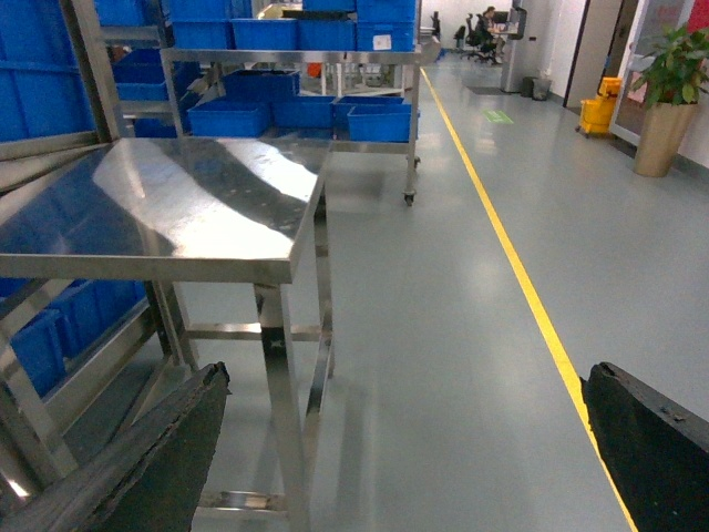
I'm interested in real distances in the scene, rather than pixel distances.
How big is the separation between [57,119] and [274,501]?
3.226 feet

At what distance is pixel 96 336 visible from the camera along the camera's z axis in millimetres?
1221

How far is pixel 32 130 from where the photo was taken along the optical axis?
0.95 m

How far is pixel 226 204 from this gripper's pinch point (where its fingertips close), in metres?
0.70

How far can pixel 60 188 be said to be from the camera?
0.81 m

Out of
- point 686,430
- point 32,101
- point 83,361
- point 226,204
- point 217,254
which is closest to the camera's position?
point 686,430

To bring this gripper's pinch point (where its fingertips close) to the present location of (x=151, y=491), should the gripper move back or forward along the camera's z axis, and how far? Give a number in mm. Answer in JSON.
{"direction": "back", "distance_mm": 31}

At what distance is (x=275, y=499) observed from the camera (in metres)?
0.93

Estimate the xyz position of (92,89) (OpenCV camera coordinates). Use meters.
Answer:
(-0.638, -0.442, 1.044)

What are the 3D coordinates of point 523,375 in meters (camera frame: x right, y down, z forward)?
(0.543, 0.335, 1.502)

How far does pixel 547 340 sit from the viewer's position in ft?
5.44

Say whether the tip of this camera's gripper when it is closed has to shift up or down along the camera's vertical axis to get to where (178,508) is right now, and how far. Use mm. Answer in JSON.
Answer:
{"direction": "down", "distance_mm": 19}

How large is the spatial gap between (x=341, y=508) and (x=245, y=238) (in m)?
0.79

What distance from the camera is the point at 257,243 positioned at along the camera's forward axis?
0.62 meters

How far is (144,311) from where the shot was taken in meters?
1.37

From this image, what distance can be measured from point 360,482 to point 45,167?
1.02 m

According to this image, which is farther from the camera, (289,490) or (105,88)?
(105,88)

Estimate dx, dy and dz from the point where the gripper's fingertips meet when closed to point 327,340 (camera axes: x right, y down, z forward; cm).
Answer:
(-11.4, 16.9, 122.1)

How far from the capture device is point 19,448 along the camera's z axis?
2.703 ft

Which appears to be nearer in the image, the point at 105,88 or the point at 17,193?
the point at 17,193

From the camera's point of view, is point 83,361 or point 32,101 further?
point 83,361

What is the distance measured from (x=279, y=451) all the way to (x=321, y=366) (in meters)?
0.45

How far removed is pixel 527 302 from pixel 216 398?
1.94 meters

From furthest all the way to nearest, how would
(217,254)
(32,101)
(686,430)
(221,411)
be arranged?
(32,101) → (217,254) → (221,411) → (686,430)

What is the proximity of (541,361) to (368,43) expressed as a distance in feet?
6.59

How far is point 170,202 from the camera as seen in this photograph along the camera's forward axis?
2.465 feet

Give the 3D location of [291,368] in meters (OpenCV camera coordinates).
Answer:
(-0.110, 0.144, 0.693)
